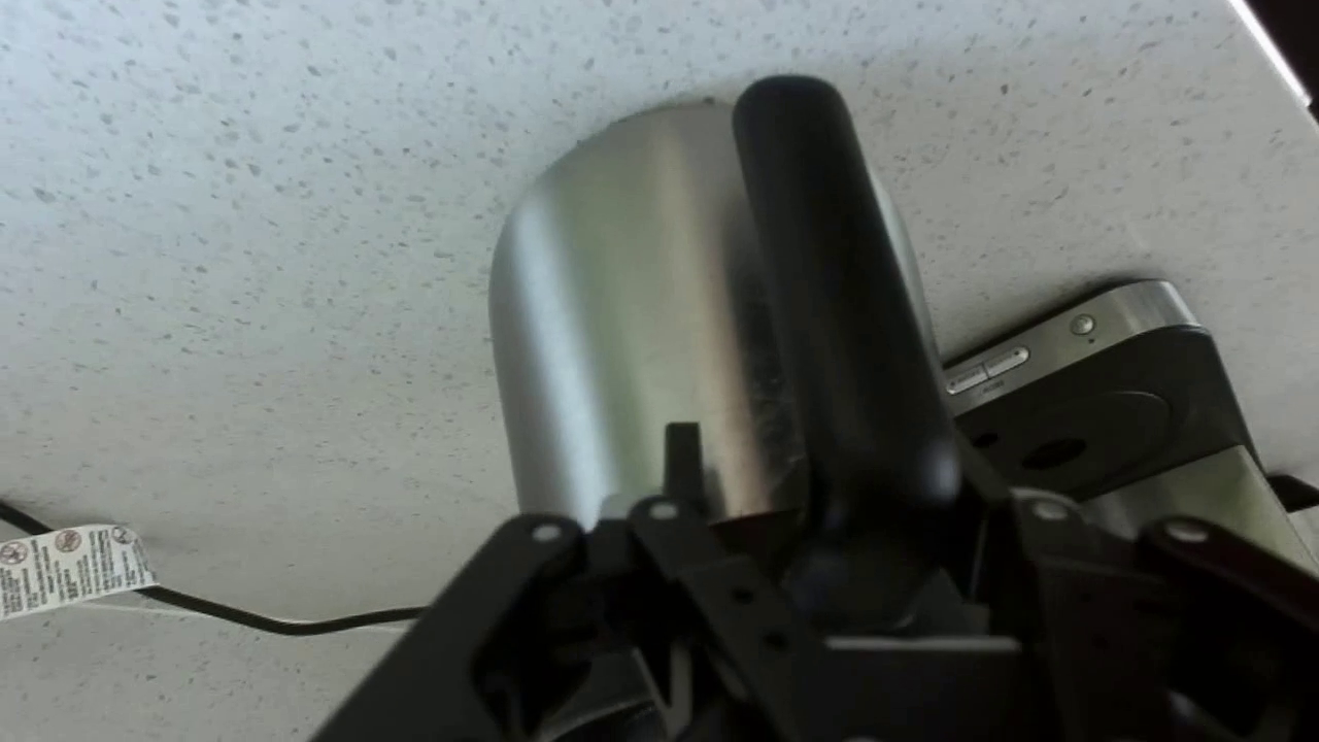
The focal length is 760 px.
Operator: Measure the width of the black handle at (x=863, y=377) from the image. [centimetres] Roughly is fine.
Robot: 3 centimetres.
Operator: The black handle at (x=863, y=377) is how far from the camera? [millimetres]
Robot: 148 millimetres.
